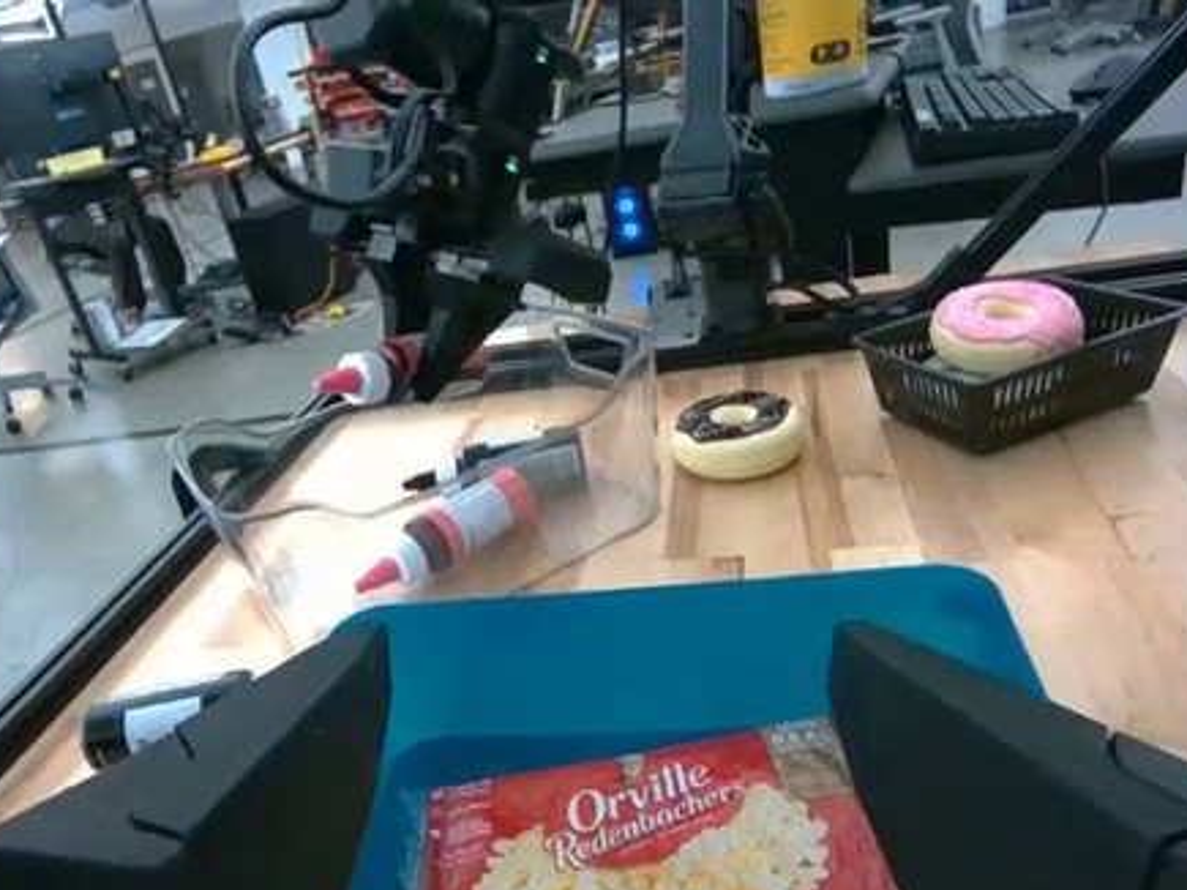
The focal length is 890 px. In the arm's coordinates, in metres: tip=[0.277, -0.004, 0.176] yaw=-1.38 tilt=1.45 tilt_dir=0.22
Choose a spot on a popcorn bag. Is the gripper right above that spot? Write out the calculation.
Popcorn bag: pixel (669, 864)
Spot straight below the gripper: below the image
Gap right in the image ~ -0.003 m
Gap up in the image ~ 0.116 m
Image right, in the arm's axes = (cos(yaw), sin(yaw)) = (cos(-1.38), sin(-1.38)) = (0.190, -0.982)
Image up, in the arm's axes = (-sin(yaw), cos(yaw)) = (0.982, 0.190)
Move = gap right * image right + gap up * image up = -0.003 * (0.190, -0.982) + 0.116 * (0.982, 0.190) = (0.113, 0.025) m
Target = tip + move = (0.277, -0.004) + (0.113, 0.025) = (0.390, 0.021) m
Distance to move = sqrt(0.113**2 + 0.025**2) = 0.116 m
Lined up (within 0.02 m)? 0.116 >= 0.02, so no
